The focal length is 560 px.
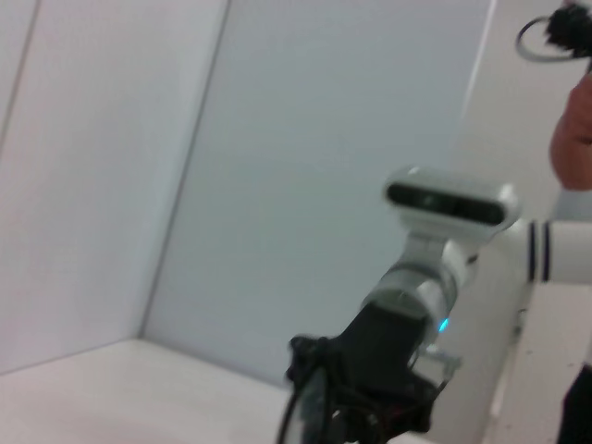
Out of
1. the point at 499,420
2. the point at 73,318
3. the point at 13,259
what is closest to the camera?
the point at 13,259

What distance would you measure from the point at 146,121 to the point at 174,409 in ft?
1.211

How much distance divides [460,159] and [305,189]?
1080 mm

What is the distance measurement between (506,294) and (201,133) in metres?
1.264

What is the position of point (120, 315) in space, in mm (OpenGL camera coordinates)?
(-246, -133, -823)

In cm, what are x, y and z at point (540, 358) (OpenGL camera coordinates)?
(75.4, -40.3, -171.4)

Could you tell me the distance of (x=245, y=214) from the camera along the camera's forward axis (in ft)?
2.889

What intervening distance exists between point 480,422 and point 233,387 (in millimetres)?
1271

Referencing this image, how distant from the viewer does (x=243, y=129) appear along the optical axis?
888mm

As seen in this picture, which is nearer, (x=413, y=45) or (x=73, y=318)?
(x=73, y=318)

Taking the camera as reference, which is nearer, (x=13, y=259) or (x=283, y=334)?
(x=13, y=259)

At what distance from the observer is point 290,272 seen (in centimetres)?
86.2

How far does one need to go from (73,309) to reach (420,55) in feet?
1.957

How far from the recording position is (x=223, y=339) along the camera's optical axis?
878 mm

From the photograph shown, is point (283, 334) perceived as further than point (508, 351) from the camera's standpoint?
No

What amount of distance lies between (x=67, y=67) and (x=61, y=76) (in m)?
0.013

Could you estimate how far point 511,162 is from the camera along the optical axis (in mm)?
1780

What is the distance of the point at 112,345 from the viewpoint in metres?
0.815

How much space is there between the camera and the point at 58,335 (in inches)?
26.87

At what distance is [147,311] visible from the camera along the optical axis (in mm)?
903

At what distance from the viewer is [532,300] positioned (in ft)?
5.740

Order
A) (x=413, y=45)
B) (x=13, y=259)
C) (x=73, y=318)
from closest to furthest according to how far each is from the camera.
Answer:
(x=13, y=259), (x=73, y=318), (x=413, y=45)

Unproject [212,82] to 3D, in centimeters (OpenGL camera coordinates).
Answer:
(-12.4, 22.7, -90.1)
